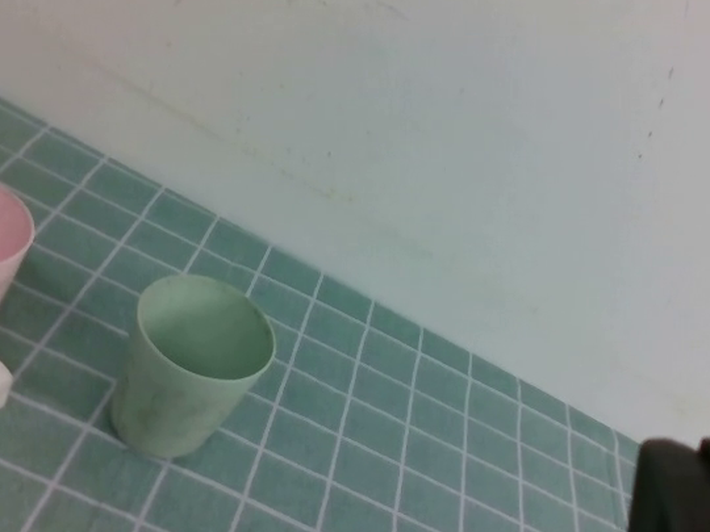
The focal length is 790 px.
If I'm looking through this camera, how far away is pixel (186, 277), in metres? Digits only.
0.46
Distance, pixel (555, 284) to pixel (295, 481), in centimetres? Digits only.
29
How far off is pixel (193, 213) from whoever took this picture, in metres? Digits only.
0.66
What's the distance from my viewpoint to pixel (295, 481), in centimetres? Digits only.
50
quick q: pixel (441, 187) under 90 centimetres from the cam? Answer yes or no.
yes
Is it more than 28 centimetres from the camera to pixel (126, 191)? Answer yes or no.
yes
